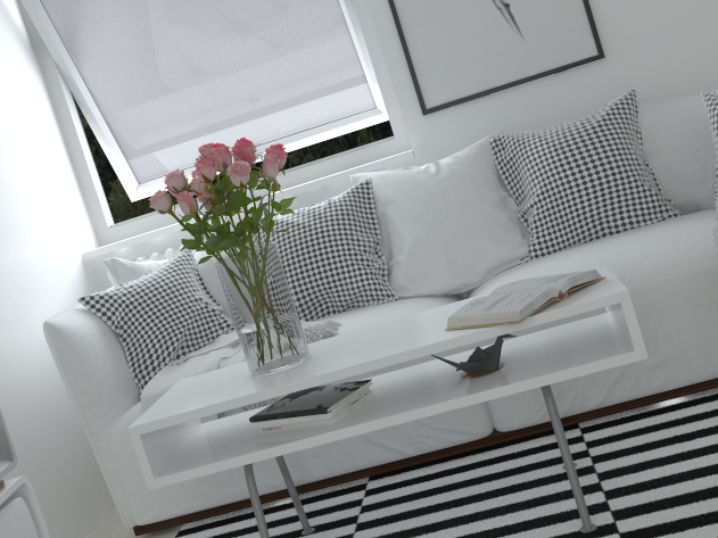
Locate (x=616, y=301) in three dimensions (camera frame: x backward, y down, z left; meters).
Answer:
(-2.25, 0.07, -0.56)

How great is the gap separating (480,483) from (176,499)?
0.98 meters

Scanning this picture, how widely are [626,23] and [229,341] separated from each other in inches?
75.8

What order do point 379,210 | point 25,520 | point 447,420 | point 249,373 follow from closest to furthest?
point 25,520 → point 249,373 → point 447,420 → point 379,210

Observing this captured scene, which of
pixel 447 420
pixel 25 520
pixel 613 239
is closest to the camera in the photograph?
pixel 25 520

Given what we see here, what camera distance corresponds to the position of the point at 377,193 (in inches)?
144

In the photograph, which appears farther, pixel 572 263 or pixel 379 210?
pixel 379 210

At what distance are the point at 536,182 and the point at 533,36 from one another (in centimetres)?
74

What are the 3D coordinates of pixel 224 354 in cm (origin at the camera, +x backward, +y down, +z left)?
(-324, 27, 43)

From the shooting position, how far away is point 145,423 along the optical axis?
2404 mm

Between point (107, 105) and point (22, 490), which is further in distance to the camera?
point (107, 105)

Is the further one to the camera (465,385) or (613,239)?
(613,239)

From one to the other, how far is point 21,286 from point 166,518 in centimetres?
100

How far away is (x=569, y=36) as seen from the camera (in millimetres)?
3870

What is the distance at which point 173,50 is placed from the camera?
14.1 ft

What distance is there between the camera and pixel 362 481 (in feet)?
10.3

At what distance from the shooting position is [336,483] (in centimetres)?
313

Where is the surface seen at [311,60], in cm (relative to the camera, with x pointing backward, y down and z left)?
(-435, -90, 21)

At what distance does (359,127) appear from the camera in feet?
14.9

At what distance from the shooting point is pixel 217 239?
249cm

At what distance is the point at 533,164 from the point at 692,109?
0.55 metres

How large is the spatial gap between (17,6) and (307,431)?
267 centimetres

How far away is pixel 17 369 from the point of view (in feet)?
11.0
